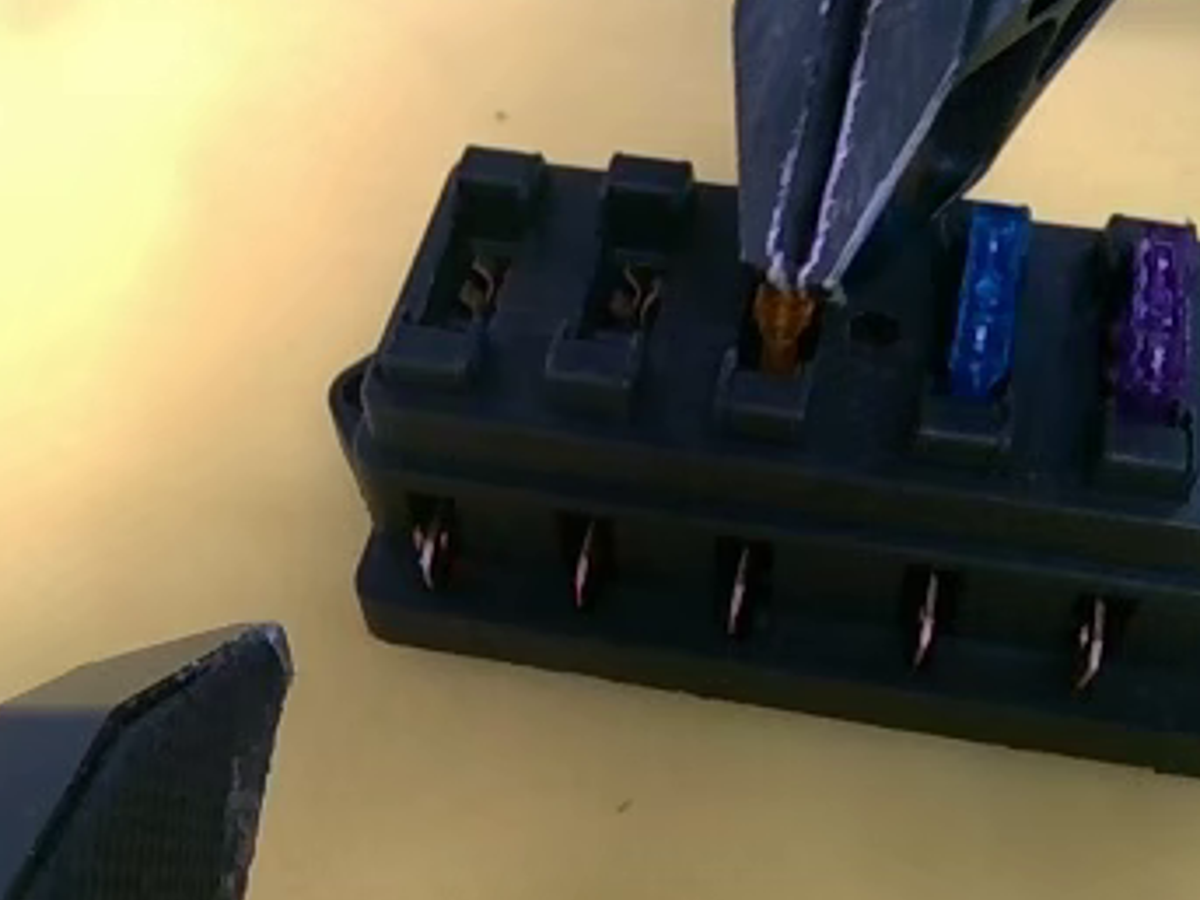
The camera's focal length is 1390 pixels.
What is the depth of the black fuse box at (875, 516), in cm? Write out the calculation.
Actual size ~ 4.5 cm
Edges: (851, 714), (910, 242)
Apparent size = sqrt((910 - 851)**2 + (714 - 242)**2) = 476 px
Distance from the camera = focal length * actual size / apparent size = 1390 * 4.5 / 476 = 13.1 cm
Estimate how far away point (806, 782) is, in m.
0.134
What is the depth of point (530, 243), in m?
0.134
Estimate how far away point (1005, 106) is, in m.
0.130
